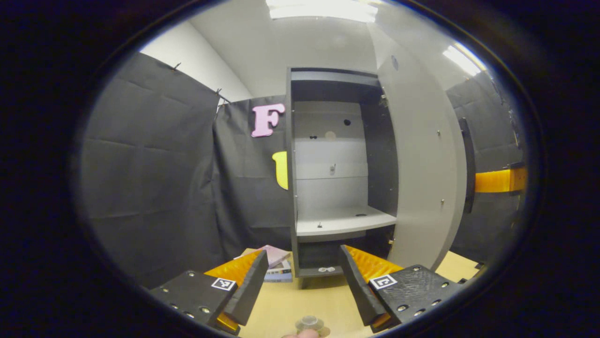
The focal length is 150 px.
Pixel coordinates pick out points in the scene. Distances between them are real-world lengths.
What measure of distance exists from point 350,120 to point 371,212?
1.860ft

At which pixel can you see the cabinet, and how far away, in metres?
(337,169), 0.748 metres

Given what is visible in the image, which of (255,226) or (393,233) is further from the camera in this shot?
(255,226)

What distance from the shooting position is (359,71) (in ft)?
1.588

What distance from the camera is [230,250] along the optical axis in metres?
0.979

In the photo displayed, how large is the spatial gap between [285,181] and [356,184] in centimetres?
52.2

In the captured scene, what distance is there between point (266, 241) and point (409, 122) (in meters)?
1.183

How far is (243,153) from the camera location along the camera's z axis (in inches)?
44.36

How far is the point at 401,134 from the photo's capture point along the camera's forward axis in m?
0.421

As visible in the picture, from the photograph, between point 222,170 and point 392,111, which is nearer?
point 392,111

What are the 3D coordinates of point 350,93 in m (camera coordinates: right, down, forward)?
(0.257, -0.442, 0.629)

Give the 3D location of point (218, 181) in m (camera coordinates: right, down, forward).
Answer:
(-0.643, 0.096, 1.072)

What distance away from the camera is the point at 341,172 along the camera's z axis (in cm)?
74.6

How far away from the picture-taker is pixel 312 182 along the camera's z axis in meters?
0.742

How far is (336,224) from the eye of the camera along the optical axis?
1.632 ft

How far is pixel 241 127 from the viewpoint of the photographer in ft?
3.887

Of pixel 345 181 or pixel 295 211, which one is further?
pixel 345 181

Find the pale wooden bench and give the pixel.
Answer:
[290, 300]

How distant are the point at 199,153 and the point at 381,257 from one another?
1.364 metres
